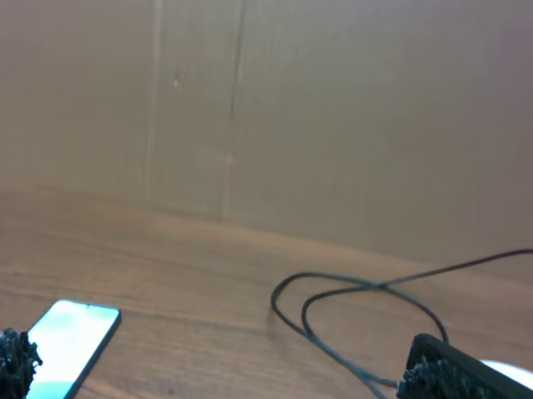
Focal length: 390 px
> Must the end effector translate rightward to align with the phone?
no
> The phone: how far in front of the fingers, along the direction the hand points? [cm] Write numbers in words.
twenty-two centimetres
